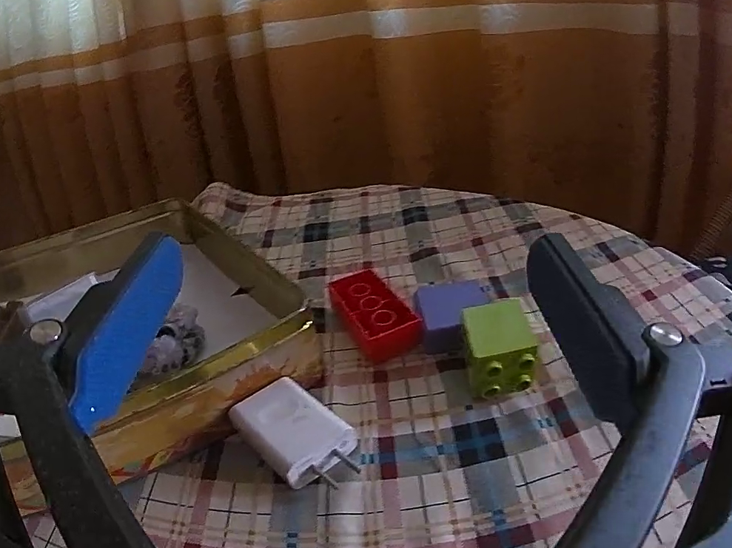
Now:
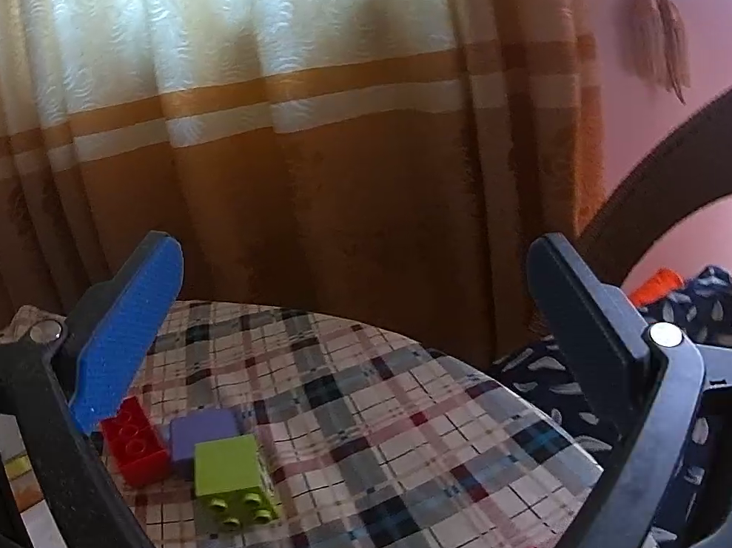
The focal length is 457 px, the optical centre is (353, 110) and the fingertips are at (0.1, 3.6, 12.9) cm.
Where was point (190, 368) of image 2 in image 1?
[413, 246]
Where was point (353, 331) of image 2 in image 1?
[572, 220]
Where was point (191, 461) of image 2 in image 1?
[456, 327]
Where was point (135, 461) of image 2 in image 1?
[385, 333]
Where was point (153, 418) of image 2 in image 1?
[392, 290]
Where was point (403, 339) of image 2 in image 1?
[619, 230]
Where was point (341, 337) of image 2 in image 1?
[562, 224]
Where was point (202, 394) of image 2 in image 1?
[430, 271]
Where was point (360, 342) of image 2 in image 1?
[582, 229]
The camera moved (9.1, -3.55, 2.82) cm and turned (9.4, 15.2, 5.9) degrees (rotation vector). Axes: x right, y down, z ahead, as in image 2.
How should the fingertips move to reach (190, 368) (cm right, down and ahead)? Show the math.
Same point in image 1: (413, 246)
Lens distortion: too large to triangulate
Depth ~ 27.6 cm
Right of the camera ~ -11.8 cm
Down from the camera ~ 18.7 cm
From the fingertips = (right, down, depth) - fingertips = (-11.8, 18.7, 27.6) - (0.1, 3.6, 12.9) = (-11.9, 15.1, 14.7) cm
Between the fingers? no
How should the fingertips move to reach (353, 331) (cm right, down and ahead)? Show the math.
Same point in image 1: (572, 220)
Lens distortion: too large to triangulate
Depth ~ 29.7 cm
Right of the camera ~ 0.0 cm
Down from the camera ~ 15.7 cm
From the fingertips = (right, down, depth) - fingertips = (0.0, 15.7, 29.7) - (0.1, 3.6, 12.9) = (-0.1, 12.1, 16.8) cm
Between the fingers? no
